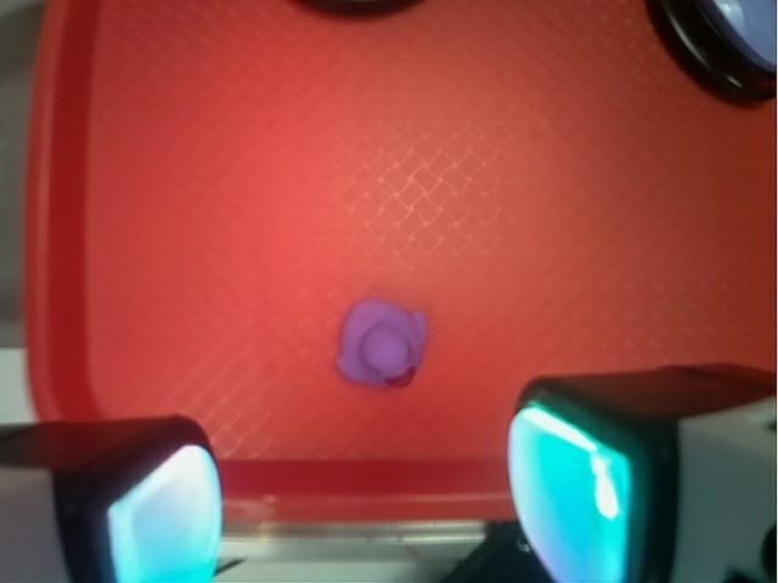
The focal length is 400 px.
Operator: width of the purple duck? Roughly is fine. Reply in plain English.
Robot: My estimate is 3 cm.
